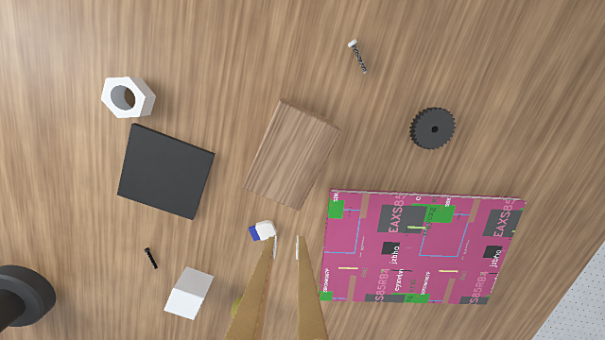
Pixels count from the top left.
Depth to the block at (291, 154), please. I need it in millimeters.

206 mm

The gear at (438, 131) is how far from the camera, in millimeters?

271 mm

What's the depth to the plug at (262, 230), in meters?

0.305 m

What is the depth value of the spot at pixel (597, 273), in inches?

62.1 in

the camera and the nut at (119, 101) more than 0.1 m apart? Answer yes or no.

Yes

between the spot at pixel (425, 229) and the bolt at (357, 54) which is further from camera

The spot at pixel (425, 229)

